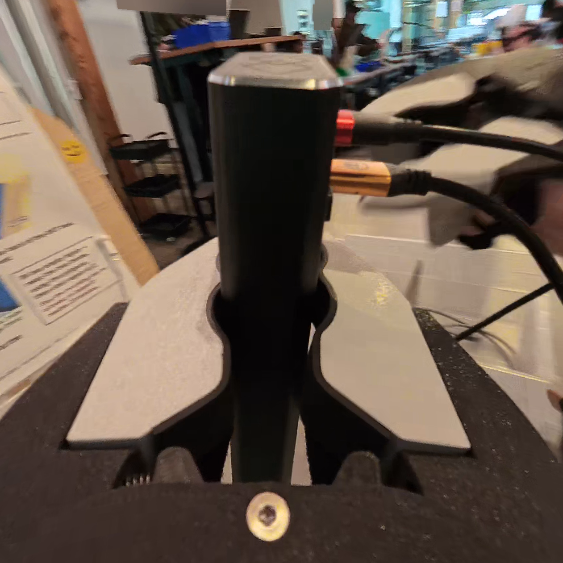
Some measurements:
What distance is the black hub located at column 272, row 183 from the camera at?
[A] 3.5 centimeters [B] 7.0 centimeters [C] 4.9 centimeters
B
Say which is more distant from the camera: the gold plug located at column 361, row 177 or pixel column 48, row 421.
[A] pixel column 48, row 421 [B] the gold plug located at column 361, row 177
B
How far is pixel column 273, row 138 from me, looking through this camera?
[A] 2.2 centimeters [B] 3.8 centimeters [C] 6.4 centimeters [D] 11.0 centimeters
C
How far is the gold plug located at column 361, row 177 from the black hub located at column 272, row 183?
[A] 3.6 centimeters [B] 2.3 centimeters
A
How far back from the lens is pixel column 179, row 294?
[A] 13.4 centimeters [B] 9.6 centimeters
B
